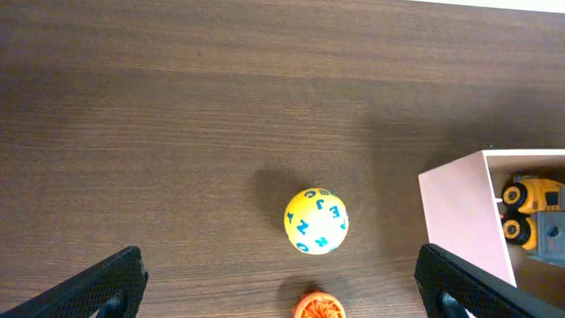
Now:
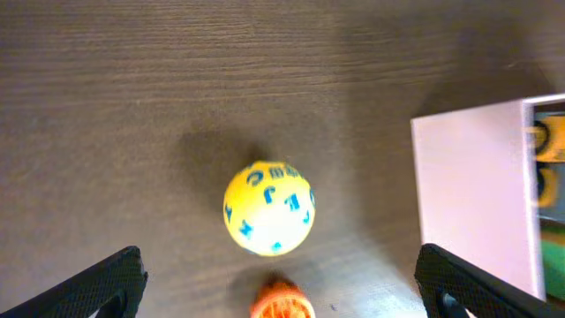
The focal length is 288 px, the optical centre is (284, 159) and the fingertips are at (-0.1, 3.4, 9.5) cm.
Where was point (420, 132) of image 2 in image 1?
[424, 183]
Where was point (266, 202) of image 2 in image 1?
[317, 208]
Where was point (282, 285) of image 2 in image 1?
[319, 291]
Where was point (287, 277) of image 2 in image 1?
[323, 288]
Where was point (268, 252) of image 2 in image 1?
[316, 247]
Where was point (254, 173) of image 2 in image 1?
[309, 192]
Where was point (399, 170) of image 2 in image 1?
[411, 212]
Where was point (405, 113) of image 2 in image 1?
[413, 171]
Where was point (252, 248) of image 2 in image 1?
[305, 242]
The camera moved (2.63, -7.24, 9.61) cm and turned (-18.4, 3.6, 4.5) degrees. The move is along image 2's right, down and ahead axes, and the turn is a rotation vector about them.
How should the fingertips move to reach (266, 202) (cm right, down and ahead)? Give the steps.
In image 1: (317, 208)
Lens distortion: small
Without the rotation = (317, 208) rotated by (18.4, -3.6, -4.5) degrees = (299, 113)
Shift in y = 113 − 202 = -89 px
Pixels from centre = 113 − 159 = -46 px
Depth = (focal length × move down − pixels from centre × move ahead) ÷ shift = (288 × (-7.24) − (-46) × 9.61) ÷ (-89) = (-2085.12 − (-442.06)) ÷ (-89) = -1643.06 ÷ (-89) = 18.5 cm
Right of the camera = (x − centre x) × depth ÷ focal length = (266 − 284) × 18.5 ÷ 288 = -1.2 cm
Down from the camera = (y − centre y) × depth ÷ focal length = (202 − 159) × 18.5 ÷ 288 = 2.8 cm
Offset = (right, down, depth) − fingertips = (-1.2, 2.8, 18.5) − (-0.1, 3.4, 9.5) = (-1.1, -0.6, 9.0) cm
Is that point where the fingertips would close? no
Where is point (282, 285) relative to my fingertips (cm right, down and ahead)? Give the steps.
In image 1: (319, 291)
Lens distortion: small
Without the rotation = (319, 291) rotated by (18.4, -3.6, -4.5) degrees = (304, 188)
Shift in y = 188 − 285 = -97 px
Pixels from centre = 188 − 159 = 29 px
Depth = (focal length × move down − pixels from centre × move ahead) ÷ shift = (288 × (-7.24) − 29 × 9.61) ÷ (-97) = (-2085.12 − 278.69) ÷ (-97) = -2363.81 ÷ (-97) = 24.4 cm
Right of the camera = (x − centre x) × depth ÷ focal length = (282 − 284) × 24.4 ÷ 288 = -0.2 cm
Down from the camera = (y − centre y) × depth ÷ focal length = (285 − 159) × 24.4 ÷ 288 = 10.7 cm
Offset = (right, down, depth) − fingertips = (-0.2, 10.7, 24.4) − (-0.1, 3.4, 9.5) = (-0.1, 7.3, 14.9) cm
Is that point where the fingertips would close? no
